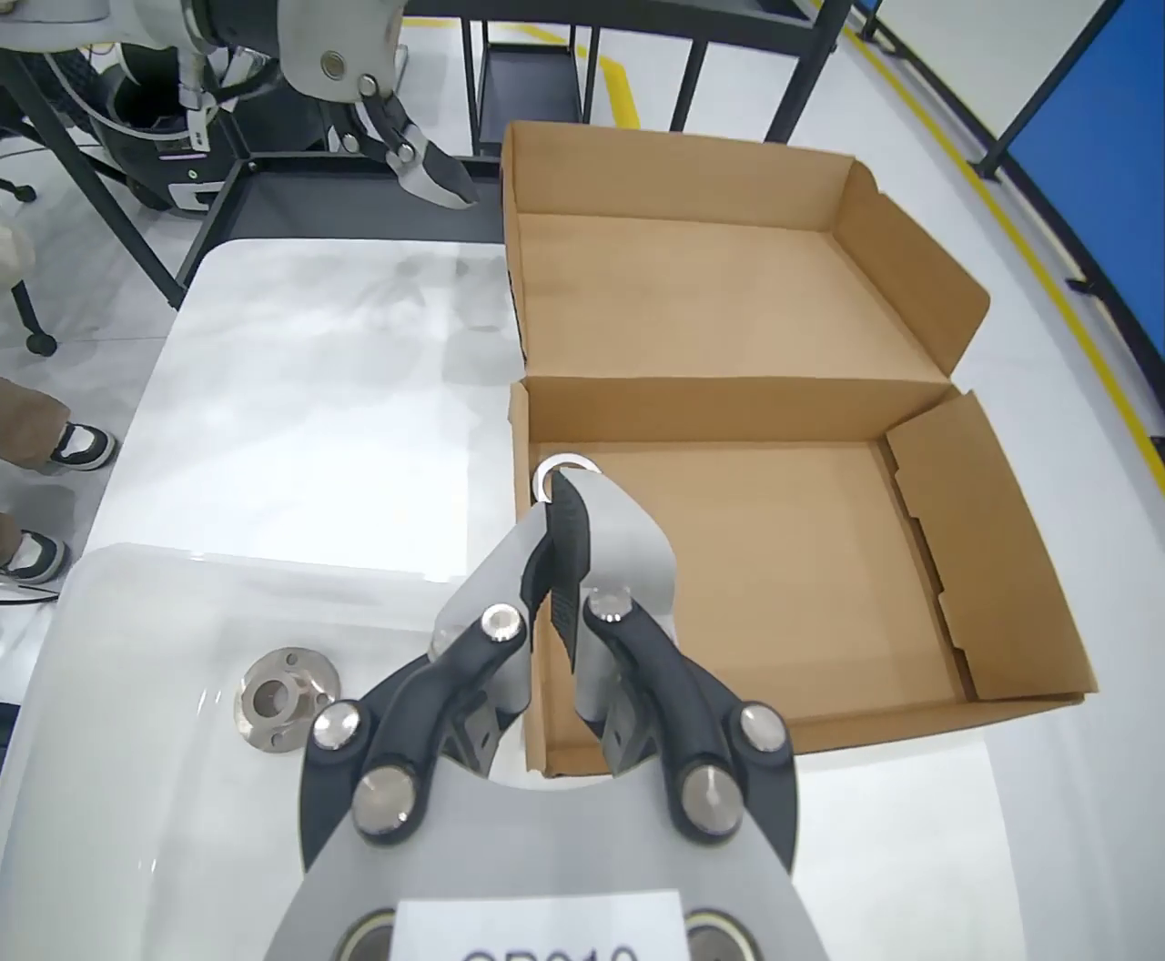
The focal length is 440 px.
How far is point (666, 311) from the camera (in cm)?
31.0
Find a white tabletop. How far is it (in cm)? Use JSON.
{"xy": [300, 409], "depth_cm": 32.5}
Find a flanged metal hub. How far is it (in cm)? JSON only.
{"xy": [286, 696], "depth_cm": 23.9}
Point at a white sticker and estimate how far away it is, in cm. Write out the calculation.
Location: (542, 929)
Opposite edges: (394, 925), (683, 925)
Span in pixels = 683 - 394 = 289 px
Actual span ≈ 3.2 cm
Depth = focal length * actual span / span in pixels = 440 * 3.2 / 289 = 4.9 cm
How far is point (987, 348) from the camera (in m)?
1.294
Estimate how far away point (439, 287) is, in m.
0.390
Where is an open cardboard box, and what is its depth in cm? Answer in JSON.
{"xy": [773, 563], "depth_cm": 30.1}
